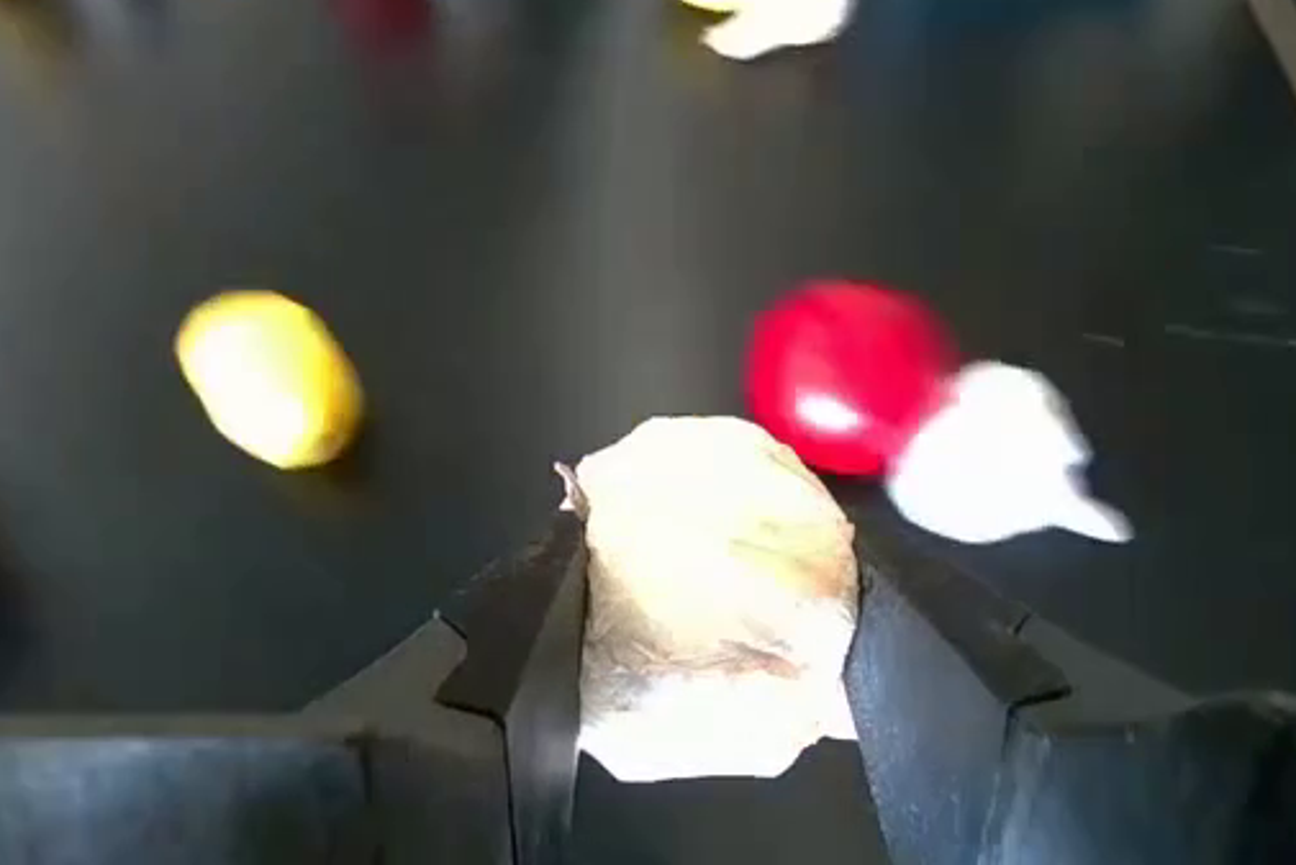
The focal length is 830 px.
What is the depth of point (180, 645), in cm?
28.7
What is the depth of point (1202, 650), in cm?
28.9
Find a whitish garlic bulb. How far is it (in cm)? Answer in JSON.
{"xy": [719, 532], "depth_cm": 9.7}
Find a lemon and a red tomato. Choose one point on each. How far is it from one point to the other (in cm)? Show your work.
Lemon: pixel (268, 373), depth: about 28.5 cm
Red tomato: pixel (850, 363), depth: about 27.1 cm
Offset across the image: about 19.6 cm
Depth offset = 28.5 - 27.1 = 1.4 cm
Straight-line distance = sqrt(offset across the image^2 + depth offset^2) = sqrt(19.6^2 + 1.4^2) = 19.6 cm
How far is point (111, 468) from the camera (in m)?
0.312
